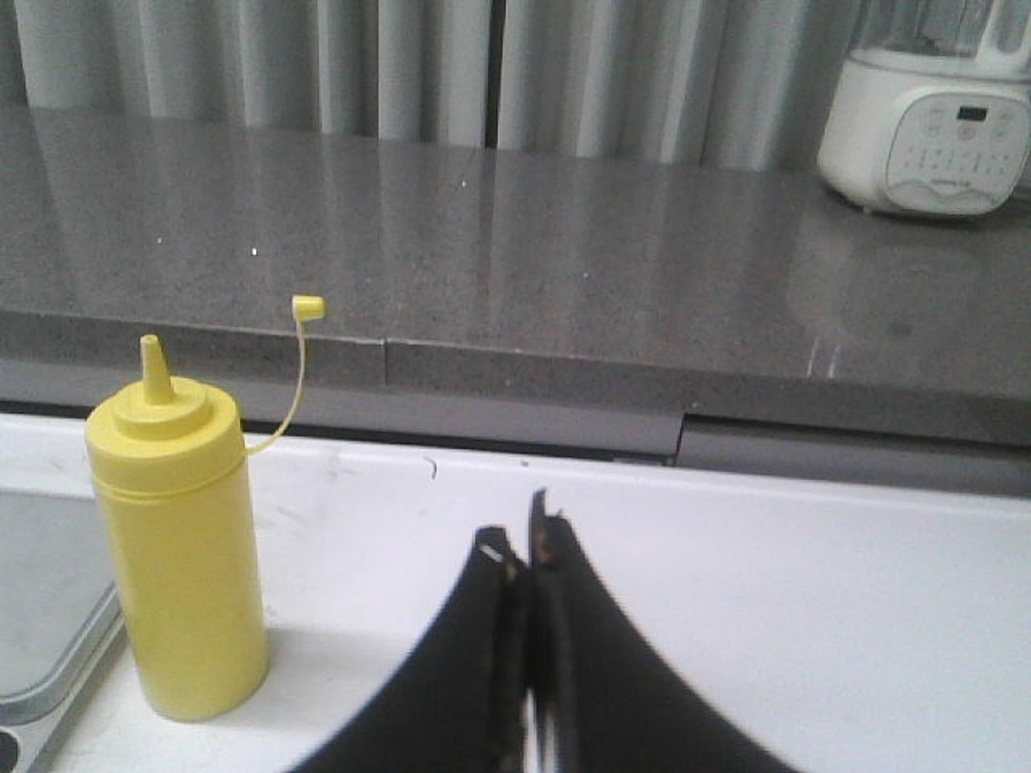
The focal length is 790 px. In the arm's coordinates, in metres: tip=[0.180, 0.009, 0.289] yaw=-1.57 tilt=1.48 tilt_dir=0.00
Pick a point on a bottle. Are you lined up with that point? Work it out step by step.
Bottle: pixel (166, 446)
Where the gripper would land if lowered vertically: below the image
Gap right in the image ~ -0.142 m
Gap up in the image ~ 0.185 m
Image right, in the arm's axes = (cos(yaw), sin(yaw)) = (cos(-1.57), sin(-1.57)) = (0.001, -1.000)
Image up, in the arm's axes = (-sin(yaw), cos(yaw)) = (1.000, 0.001)
Move = gap right * image right + gap up * image up = -0.142 * (0.001, -1.000) + 0.185 * (1.000, 0.001) = (0.185, 0.142) m
New position = tip + move = (0.180, 0.009) + (0.185, 0.142) = (0.365, 0.151) m
Length of the move = sqrt(0.185**2 + 0.142**2) = 0.233 m
Lined up (within 0.02 m)? 0.233 >= 0.02, so no
